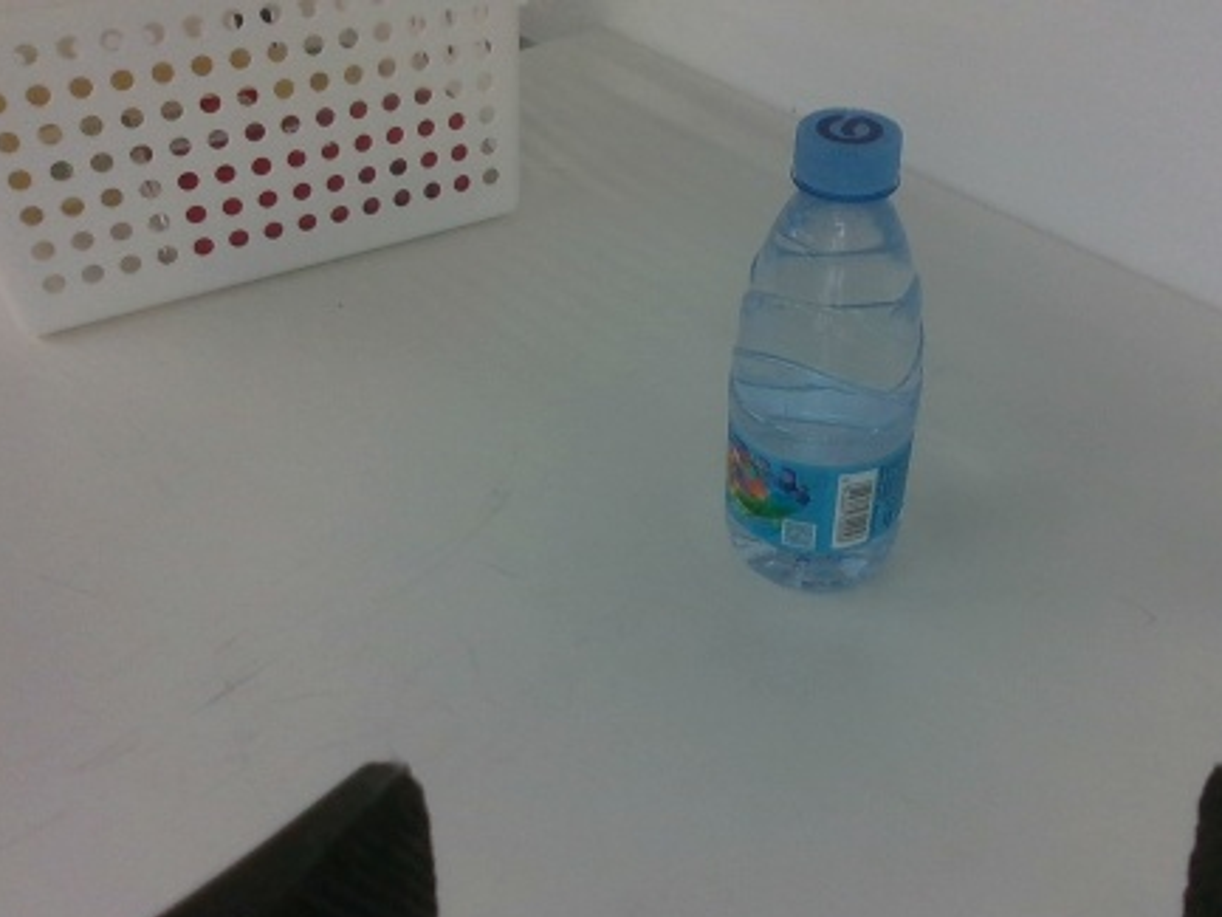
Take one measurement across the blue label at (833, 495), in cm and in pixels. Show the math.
Real span ≈ 6.1 cm
Edges: (725, 487), (902, 501)
Apparent span = √((902 − 725)² + (501 − 487)²) = 178 px
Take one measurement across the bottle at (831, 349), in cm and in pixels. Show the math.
Real span ≈ 5.8 cm
Edges: (739, 336), (920, 362)
Apparent span = √((920 − 739)² + (362 − 336)²) = 183 px
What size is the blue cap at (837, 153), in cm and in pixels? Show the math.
Real span ≈ 3.0 cm
Edges: (794, 153), (898, 153)
Apparent span = 898 − 794 = 104 px
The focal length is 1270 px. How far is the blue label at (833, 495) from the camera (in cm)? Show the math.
Distance = focal length × real span / apparent span = 1270 × 6.1 / 178 = 43.5 cm
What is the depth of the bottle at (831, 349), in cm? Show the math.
Distance = focal length × real span / apparent span = 1270 × 5.8 / 183 = 40.3 cm
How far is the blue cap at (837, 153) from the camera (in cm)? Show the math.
Distance = focal length × real span / apparent span = 1270 × 3.0 / 104 = 36.6 cm
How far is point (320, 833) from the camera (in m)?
0.098
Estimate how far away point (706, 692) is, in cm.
42.4
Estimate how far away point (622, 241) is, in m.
0.647
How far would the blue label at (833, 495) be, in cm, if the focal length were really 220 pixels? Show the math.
Distance = focal length × real span / apparent span = 220 × 6.1 / 178 = 7.5 cm
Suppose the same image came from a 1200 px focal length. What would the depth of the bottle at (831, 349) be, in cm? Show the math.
Distance = focal length × real span / apparent span = 1200 × 5.8 / 183 = 38.0 cm
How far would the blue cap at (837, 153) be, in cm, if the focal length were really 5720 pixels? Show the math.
Distance = focal length × real span / apparent span = 5720 × 3.0 / 104 = 165.0 cm
